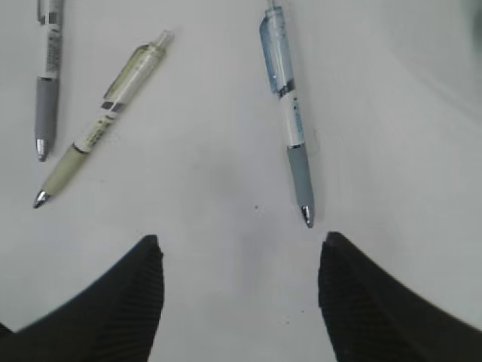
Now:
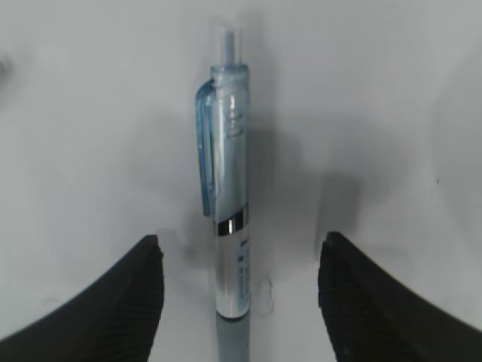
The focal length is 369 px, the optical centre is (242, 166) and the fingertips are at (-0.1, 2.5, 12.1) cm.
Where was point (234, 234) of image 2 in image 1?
[288, 93]
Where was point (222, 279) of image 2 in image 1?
[286, 124]
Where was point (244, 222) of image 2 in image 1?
[293, 87]
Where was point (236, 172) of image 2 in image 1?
[283, 57]
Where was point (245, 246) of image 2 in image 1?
[297, 101]
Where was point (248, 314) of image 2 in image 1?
[305, 145]
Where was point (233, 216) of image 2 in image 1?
[286, 84]
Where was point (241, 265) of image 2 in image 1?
[296, 112]
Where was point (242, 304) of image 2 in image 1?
[299, 136]
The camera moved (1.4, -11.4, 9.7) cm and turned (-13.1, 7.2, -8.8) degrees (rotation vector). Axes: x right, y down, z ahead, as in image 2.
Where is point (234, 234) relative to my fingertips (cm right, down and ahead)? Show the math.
Match in image 1: (288, 93)
Lens distortion: small
Without the rotation = (288, 93) rotated by (13.1, -7.2, 8.8) degrees = (261, 6)
Disparity in y = 6 − 234 = -228 px
Pixels from centre = 6 − 166 = -160 px
Depth = (focal length × move down − pixels from centre × move ahead) ÷ disparity = (369 × (-11.4) − (-160) × 9.7) ÷ (-228) = (-4206.6 − (-1552)) ÷ (-228) = -2654.6 ÷ (-228) = 11.6 cm
Right of the camera = (x − centre x) × depth ÷ focal length = (234 − 242) × 11.6 ÷ 369 = -0.3 cm
Down from the camera = (y − centre y) × depth ÷ focal length = (234 − 166) × 11.6 ÷ 369 = 2.1 cm
From the fingertips = (right, down, depth) − fingertips = (-0.3, 2.1, 11.6) − (-0.1, 2.5, 12.1) = (-0.2, -0.4, -0.5) cm
Would closing now pinch that exact spot? yes
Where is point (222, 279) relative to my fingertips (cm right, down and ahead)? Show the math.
Match in image 1: (286, 124)
Lens distortion: small
Without the rotation = (286, 124) rotated by (13.1, -7.2, 8.8) degrees = (253, 40)
Disparity in y = 40 − 279 = -239 px
Pixels from centre = 40 − 166 = -126 px
Depth = (focal length × move down − pixels from centre × move ahead) ÷ disparity = (369 × (-11.4) − (-126) × 9.7) ÷ (-239) = (-4206.6 − (-1222.2)) ÷ (-239) = -2984.4 ÷ (-239) = 12.5 cm
Right of the camera = (x − centre x) × depth ÷ focal length = (222 − 242) × 12.5 ÷ 369 = -0.7 cm
Down from the camera = (y − centre y) × depth ÷ focal length = (279 − 166) × 12.5 ÷ 369 = 3.8 cm
From the fingertips = (right, down, depth) − fingertips = (-0.7, 3.8, 12.5) − (-0.1, 2.5, 12.1) = (-0.6, 1.3, 0.4) cm
Would closing now pinch that exact spot? maybe
